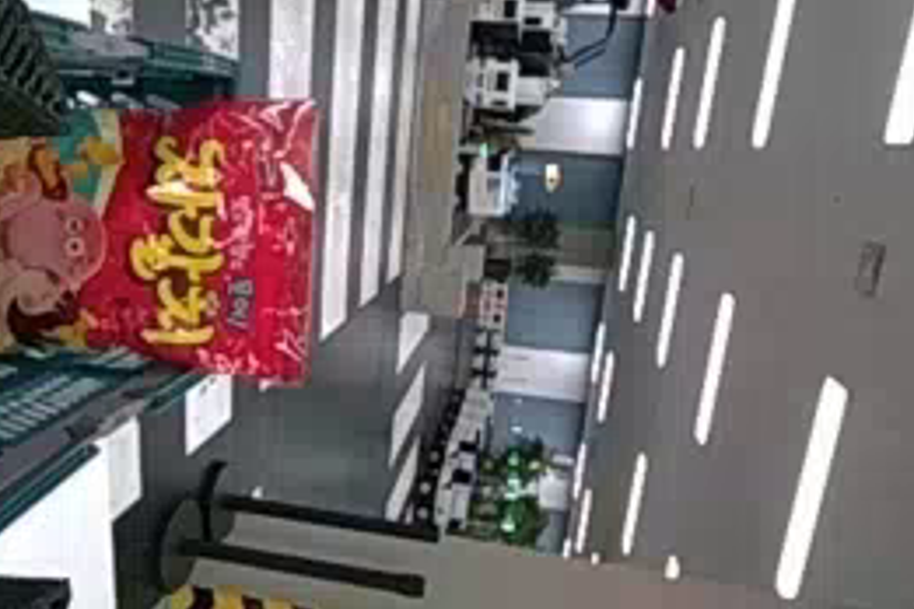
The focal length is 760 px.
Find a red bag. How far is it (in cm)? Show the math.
Pixel: (120, 232)
Edge pixels: (119, 113), (119, 344)
Apparent span = 344 - 113 = 231 px
Actual span ≈ 13.9 cm
Depth = focal length · actual span / apparent span = 760 · 13.9 / 231 = 45.7 cm
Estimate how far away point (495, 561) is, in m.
3.07
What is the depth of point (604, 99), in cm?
1193.3
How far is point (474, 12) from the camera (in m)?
7.84
